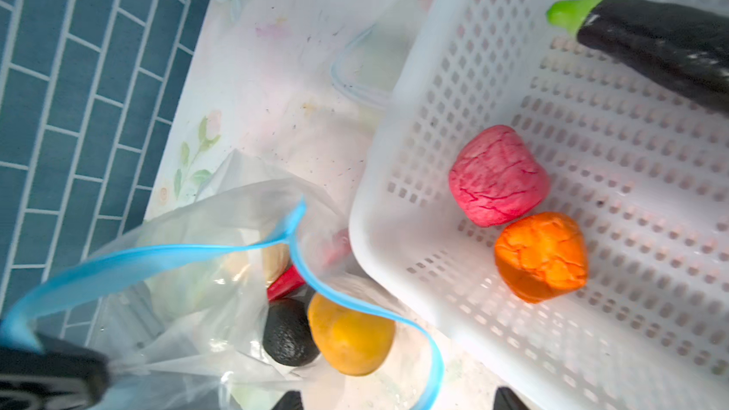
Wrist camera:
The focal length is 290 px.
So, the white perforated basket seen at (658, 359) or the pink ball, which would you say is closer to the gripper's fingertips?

the pink ball

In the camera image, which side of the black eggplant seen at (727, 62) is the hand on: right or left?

left

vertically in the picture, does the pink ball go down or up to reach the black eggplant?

up

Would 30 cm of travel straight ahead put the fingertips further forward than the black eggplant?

yes

